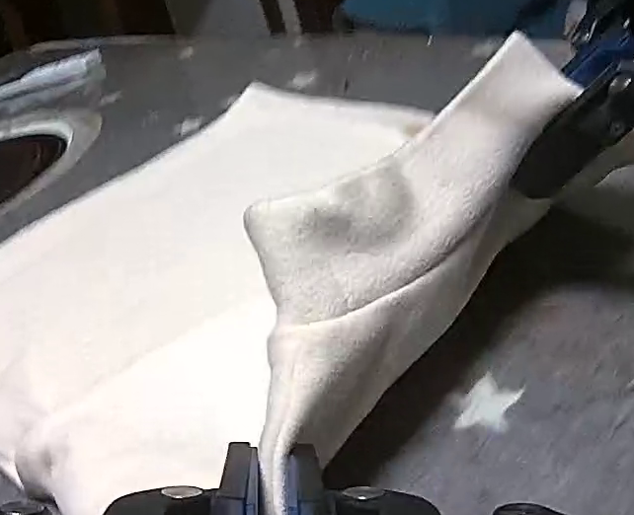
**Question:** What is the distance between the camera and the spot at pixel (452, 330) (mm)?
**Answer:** Somewhere near 254 mm.

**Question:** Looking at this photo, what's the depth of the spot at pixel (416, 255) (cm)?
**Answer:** Estimated at 19.0 cm.

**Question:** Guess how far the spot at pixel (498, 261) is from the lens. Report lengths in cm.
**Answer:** The spot at pixel (498, 261) sits about 28.1 cm away.

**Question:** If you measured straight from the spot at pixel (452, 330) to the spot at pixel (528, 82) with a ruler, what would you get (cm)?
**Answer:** I'd say 9.0 cm.

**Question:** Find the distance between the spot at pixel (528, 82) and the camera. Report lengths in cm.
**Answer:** About 21.4 cm from the camera.

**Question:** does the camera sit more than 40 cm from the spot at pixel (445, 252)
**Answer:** No.

